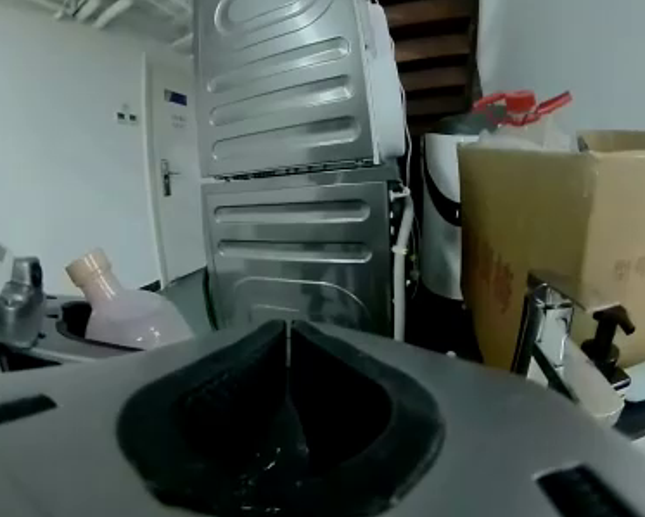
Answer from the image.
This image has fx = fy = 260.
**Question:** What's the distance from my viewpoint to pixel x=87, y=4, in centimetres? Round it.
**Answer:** 79 centimetres.

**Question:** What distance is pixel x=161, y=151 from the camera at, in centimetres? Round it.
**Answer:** 190 centimetres.

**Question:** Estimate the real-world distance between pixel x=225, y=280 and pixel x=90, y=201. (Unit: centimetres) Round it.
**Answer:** 159 centimetres.

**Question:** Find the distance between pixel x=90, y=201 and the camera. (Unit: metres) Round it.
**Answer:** 1.41 metres.

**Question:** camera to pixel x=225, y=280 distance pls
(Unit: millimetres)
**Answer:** 717 millimetres.

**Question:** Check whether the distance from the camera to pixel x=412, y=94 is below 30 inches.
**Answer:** Nope.

